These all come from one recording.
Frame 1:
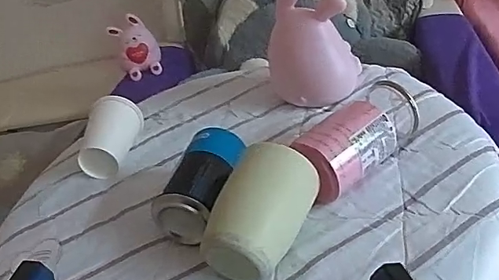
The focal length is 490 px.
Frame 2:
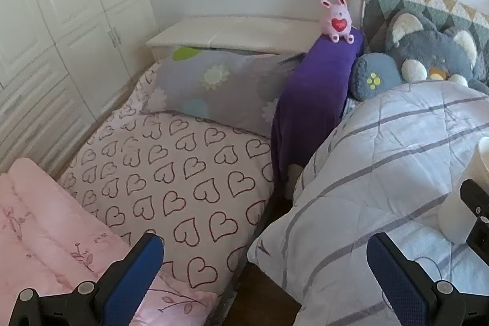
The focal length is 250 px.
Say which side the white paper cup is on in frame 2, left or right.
right
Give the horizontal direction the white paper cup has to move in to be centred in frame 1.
right
